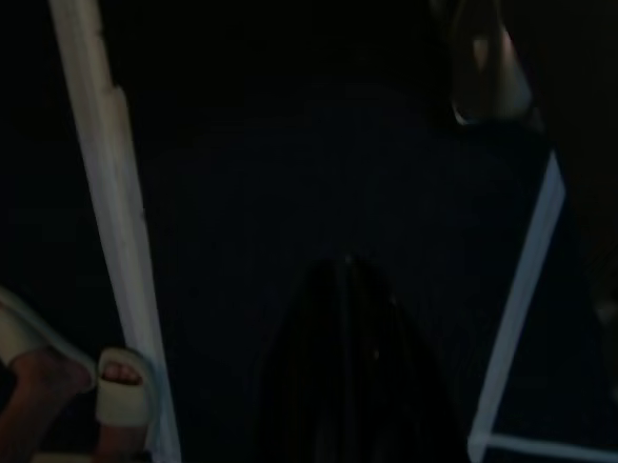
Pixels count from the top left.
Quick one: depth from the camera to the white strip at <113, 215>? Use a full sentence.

Measured from the camera, the white strip at <113, 215> is 27 inches away.

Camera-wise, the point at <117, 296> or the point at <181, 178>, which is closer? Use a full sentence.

Out of the point at <117, 296> and the point at <181, 178>, closest to the camera is the point at <181, 178>.

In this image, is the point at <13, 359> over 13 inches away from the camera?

yes

